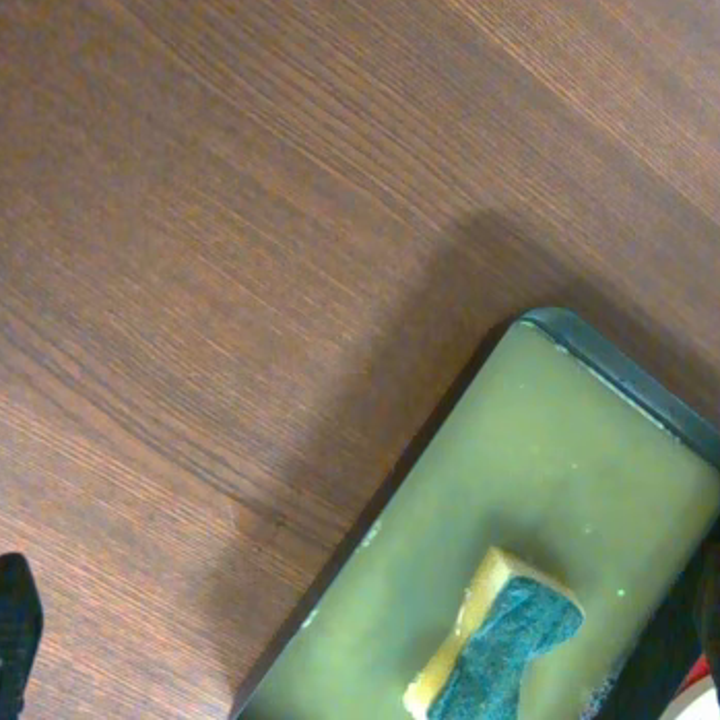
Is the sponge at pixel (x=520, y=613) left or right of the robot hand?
right
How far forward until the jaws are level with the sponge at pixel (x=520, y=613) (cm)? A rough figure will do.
17
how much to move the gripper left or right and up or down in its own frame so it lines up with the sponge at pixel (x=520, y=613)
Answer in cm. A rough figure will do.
right: 7, then down: 19
